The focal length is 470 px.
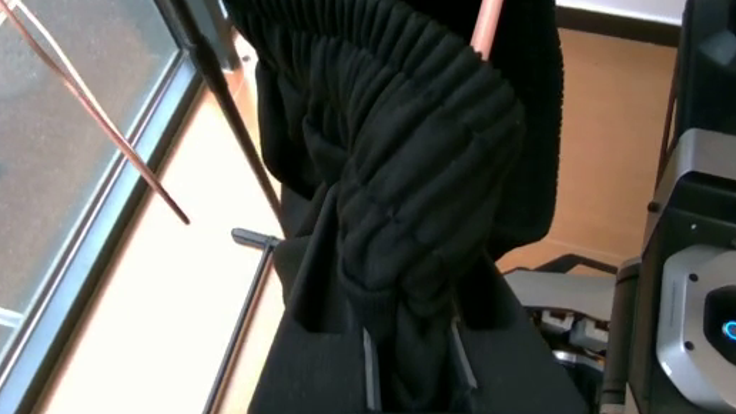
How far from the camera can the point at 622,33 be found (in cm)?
157.3

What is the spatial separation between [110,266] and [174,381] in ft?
1.21

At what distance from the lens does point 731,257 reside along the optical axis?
0.42 m

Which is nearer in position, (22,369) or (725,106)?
(725,106)

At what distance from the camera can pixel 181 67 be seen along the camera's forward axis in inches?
57.91

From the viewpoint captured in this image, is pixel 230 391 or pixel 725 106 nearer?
pixel 725 106

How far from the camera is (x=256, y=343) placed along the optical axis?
1219 millimetres

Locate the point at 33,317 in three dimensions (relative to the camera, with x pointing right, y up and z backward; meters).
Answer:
(-0.833, -0.275, -1.119)

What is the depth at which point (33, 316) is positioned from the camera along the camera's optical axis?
3.672 ft

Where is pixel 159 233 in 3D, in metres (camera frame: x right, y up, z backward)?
(-0.602, -0.076, -1.317)

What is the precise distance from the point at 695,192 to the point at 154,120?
136.4 cm

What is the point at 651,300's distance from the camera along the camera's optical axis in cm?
43.4

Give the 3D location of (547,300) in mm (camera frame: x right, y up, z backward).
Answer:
(387, -203, -1018)

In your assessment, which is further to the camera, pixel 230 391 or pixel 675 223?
pixel 230 391

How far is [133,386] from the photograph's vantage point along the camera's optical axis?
1.16m

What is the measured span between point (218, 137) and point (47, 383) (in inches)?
32.21

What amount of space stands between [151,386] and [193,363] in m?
0.11

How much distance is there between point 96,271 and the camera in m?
1.22

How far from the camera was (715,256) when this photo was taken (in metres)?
0.42

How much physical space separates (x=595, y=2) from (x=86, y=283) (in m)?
1.75

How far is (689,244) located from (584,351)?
0.67m

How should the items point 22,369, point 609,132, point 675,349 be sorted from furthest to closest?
point 609,132, point 22,369, point 675,349

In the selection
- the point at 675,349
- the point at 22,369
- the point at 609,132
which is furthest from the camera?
the point at 609,132
